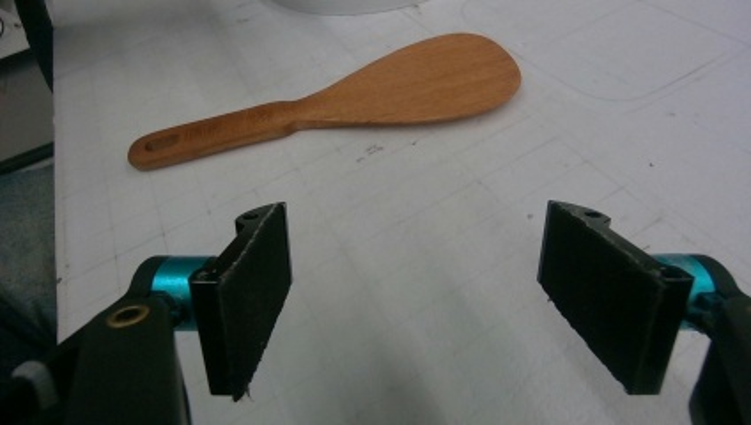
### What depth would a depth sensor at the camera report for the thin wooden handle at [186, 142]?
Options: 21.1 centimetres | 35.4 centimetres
21.1 centimetres

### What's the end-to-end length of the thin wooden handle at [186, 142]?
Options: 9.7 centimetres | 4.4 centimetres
9.7 centimetres

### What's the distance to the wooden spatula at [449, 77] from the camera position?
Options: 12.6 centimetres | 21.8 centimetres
21.8 centimetres

